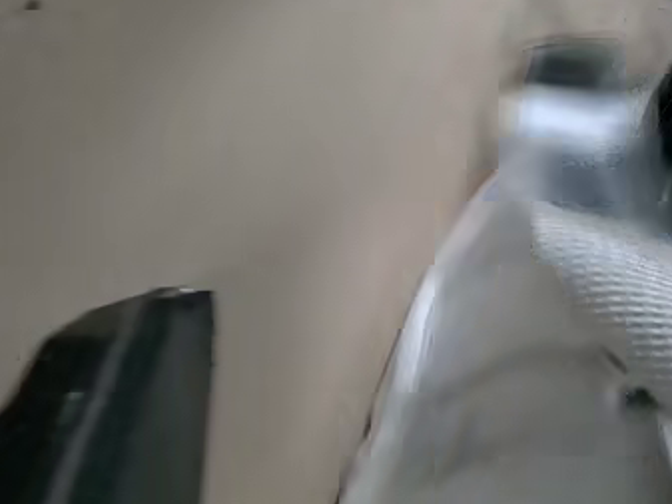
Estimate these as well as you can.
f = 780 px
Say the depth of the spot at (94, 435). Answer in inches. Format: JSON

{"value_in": 2.5}

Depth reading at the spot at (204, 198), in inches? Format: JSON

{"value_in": 5.3}

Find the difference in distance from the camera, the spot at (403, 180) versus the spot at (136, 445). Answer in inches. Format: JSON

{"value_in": 3.9}

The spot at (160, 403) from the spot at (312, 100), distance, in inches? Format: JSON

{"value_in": 3.6}

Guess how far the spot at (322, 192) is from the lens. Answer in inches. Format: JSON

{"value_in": 6.0}

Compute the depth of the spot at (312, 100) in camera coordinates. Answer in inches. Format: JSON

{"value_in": 6.1}

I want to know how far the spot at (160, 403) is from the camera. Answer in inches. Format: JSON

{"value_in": 2.9}

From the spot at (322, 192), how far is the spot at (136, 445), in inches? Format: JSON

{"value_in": 3.6}

